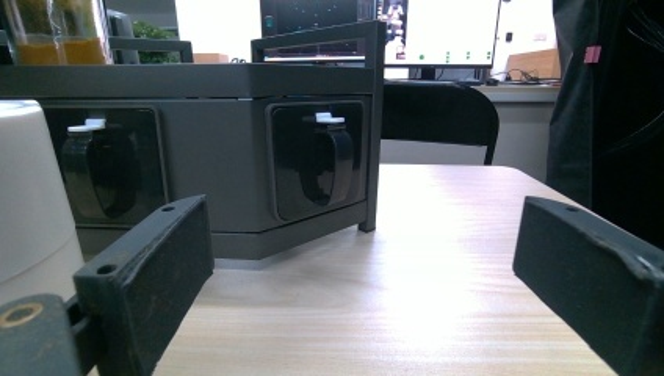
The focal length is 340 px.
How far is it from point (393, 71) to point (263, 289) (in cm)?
188.1

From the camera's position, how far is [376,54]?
0.256 meters

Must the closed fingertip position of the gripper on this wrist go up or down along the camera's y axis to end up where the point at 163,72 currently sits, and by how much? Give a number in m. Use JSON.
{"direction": "up", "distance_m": 0.076}

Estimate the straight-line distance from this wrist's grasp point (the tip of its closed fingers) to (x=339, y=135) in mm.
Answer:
119

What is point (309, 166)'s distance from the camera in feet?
0.773

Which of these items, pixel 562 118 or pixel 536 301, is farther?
pixel 562 118

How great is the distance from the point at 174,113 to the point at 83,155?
2.25 inches

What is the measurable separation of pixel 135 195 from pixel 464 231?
27.1 centimetres

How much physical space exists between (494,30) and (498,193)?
62.45 inches

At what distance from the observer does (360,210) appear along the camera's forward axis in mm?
290

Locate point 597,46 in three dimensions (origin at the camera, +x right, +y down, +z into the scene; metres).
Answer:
(0.895, -0.477, 1.138)

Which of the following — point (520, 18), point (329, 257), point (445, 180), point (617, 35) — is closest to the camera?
point (329, 257)

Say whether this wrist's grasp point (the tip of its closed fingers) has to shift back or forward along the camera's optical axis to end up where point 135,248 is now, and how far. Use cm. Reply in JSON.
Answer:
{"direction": "back", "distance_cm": 4.4}

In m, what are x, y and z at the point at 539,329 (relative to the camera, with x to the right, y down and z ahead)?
(0.113, 0.077, 0.184)

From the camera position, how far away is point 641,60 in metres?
1.120

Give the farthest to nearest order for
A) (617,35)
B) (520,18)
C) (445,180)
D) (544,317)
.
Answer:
(520,18) > (617,35) > (445,180) > (544,317)

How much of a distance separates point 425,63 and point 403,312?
1.795 metres

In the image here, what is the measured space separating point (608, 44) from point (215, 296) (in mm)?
1468

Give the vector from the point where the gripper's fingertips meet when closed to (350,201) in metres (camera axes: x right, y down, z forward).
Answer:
(0.006, 0.004, 0.164)

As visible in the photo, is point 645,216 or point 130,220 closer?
point 130,220

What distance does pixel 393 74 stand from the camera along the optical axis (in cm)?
193.3

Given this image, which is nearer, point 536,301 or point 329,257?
point 536,301

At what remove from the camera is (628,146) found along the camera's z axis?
1.142 meters

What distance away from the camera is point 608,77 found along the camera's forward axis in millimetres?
1163

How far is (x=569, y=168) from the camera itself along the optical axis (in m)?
1.263

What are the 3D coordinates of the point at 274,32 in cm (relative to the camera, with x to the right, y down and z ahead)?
(-30.8, -85.0, 185.3)

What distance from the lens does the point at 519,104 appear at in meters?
1.520
